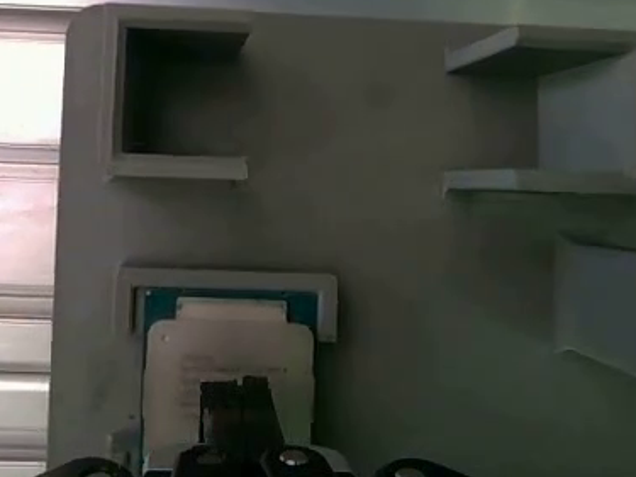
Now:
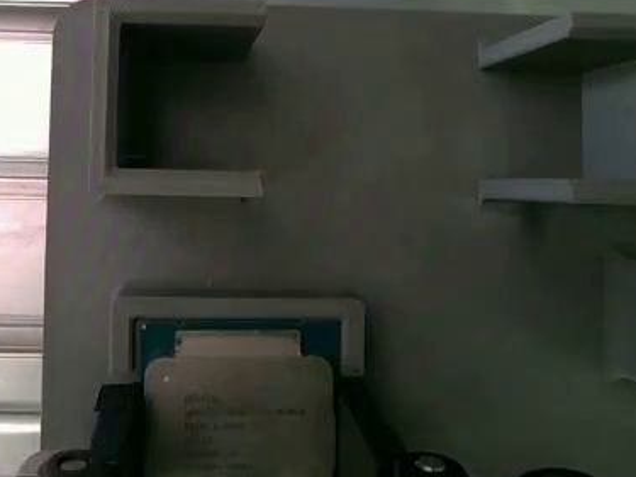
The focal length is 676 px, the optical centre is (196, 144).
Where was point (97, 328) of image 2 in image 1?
[102, 297]
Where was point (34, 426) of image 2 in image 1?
[38, 386]
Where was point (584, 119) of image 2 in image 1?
[539, 119]
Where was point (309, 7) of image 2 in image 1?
[295, 15]
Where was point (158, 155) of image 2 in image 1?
[158, 144]
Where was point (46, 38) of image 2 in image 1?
[59, 38]
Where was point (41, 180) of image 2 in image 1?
[52, 166]
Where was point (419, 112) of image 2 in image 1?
[392, 110]
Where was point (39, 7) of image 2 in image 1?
[53, 11]
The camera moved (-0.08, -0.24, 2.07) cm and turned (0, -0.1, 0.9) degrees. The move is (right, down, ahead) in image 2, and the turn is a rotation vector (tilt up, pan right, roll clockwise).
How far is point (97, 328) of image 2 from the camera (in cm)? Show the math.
Same point in image 1: (102, 297)
Lens distortion: small
With the camera's turn undone = (102, 297) rotated by (0, 0.1, -0.9) degrees = (106, 298)
Parallax in y = 298 − 328 = -30 px
Pixels from centre = 298 − 144 = 154 px
Depth = (focal length × move down − pixels from centre × move ahead) / parallax = (676 × (-0.24) − 154 × 2.07) / (-30) = (-162.24 − 318.78) / (-30) = -481.02 / (-30) = 16.0 cm
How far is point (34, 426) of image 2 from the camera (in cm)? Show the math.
Same point in image 1: (38, 386)
Lens distortion: small
With the camera's turn undone = (38, 386) rotated by (0, 0.1, -0.9) degrees = (43, 388)
Parallax in y = 388 − 426 = -38 px
Pixels from centre = 388 − 144 = 244 px
Depth = (focal length × move down − pixels from centre × move ahead) / parallax = (676 × (-0.24) − 244 × 2.07) / (-38) = (-162.24 − 505.08) / (-38) = -667.32 / (-38) = 17.6 cm
